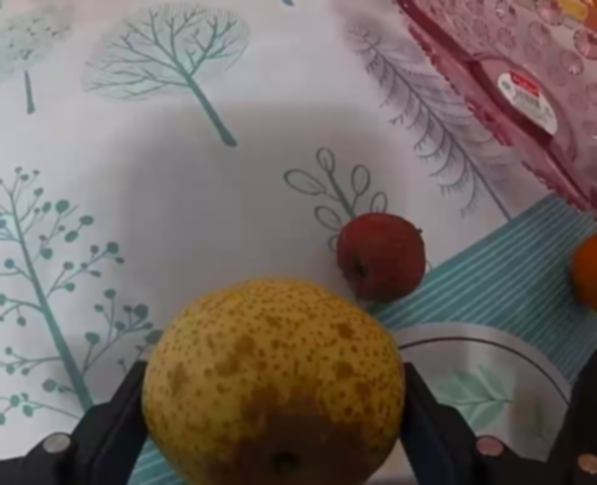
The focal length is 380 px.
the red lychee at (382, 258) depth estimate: 12.5 cm
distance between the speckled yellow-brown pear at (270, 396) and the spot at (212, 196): 9.9 cm
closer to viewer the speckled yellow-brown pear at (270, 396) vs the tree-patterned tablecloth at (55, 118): the speckled yellow-brown pear
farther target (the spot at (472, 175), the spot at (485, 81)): the spot at (472, 175)
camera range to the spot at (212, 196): 15.2 cm
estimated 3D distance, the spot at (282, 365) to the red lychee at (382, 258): 6.2 cm
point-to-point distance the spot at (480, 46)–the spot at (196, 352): 27.6 cm
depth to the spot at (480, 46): 22.8 cm
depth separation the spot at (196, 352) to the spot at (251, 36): 11.7 cm
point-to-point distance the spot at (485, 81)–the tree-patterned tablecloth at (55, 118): 18.9 cm
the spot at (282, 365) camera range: 7.5 cm
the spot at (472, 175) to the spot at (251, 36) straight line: 14.3 cm
